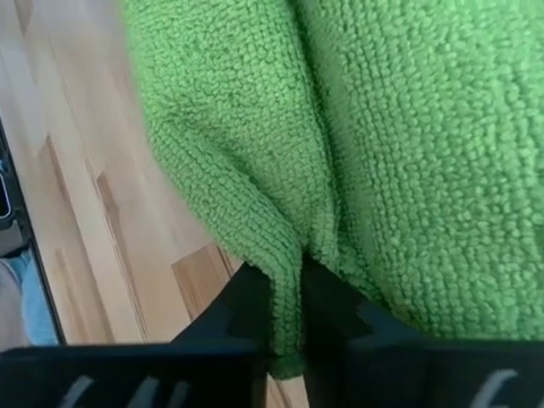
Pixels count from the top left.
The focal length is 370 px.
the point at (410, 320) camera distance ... 8.6cm
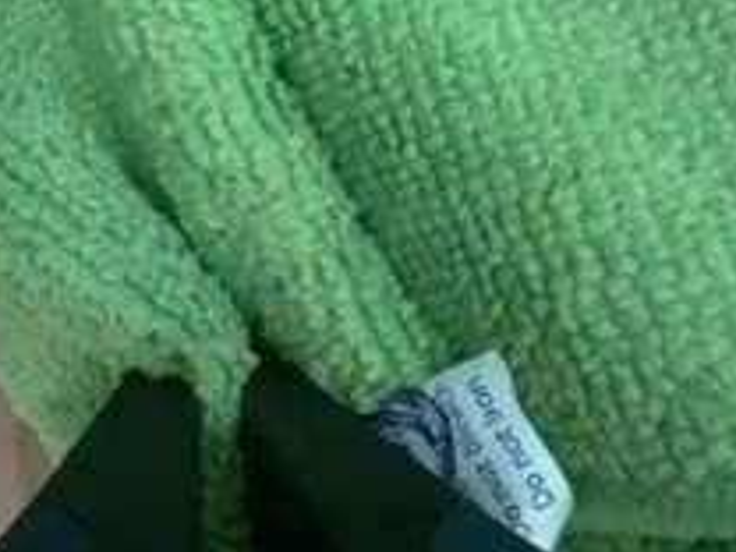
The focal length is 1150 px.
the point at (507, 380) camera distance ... 10.0cm
